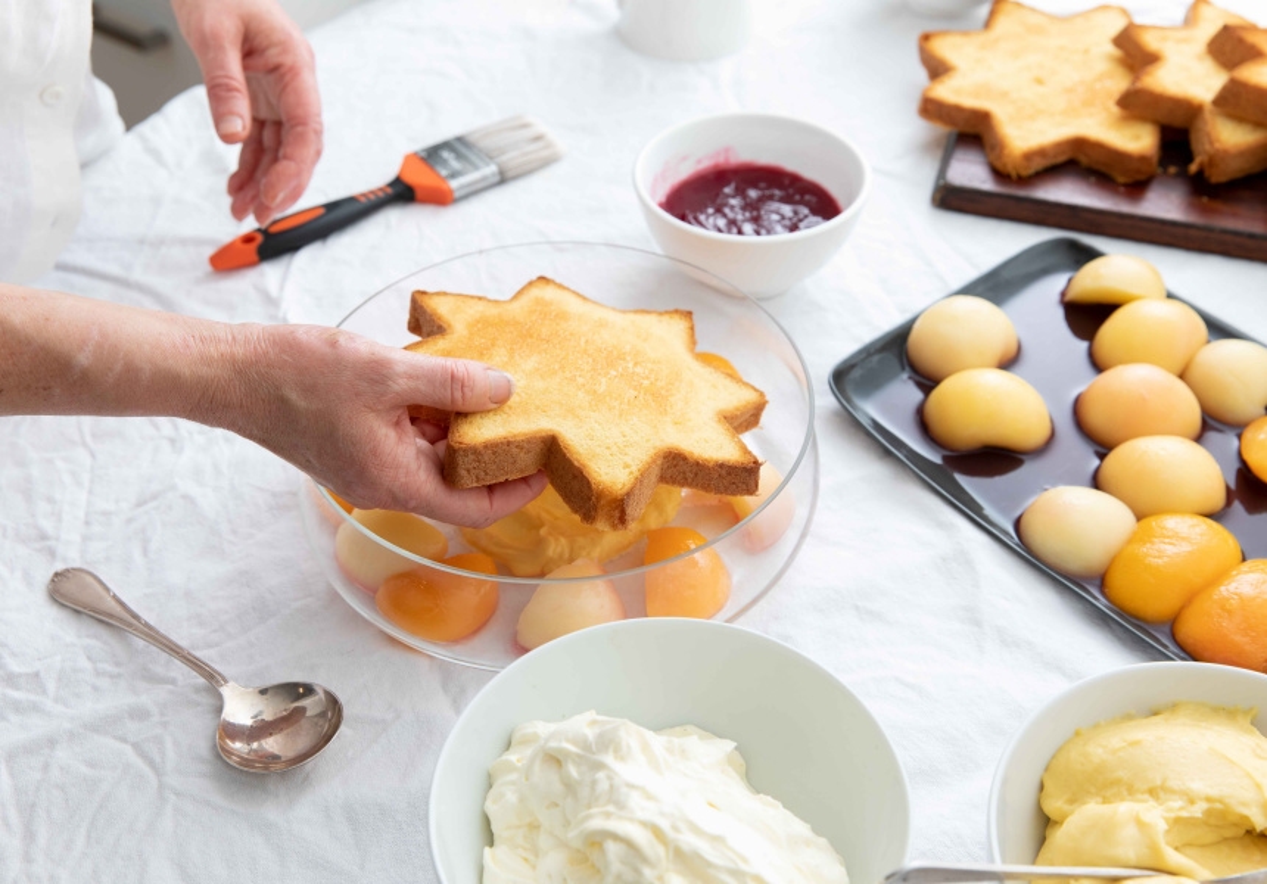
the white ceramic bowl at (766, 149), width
4.8 inches.
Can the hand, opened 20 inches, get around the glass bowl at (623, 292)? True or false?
True.
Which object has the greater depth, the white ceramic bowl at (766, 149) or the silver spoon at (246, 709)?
The white ceramic bowl.
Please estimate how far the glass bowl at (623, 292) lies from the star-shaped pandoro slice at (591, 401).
5.2 inches.
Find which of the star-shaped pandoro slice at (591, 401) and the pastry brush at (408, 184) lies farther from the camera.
The pastry brush.
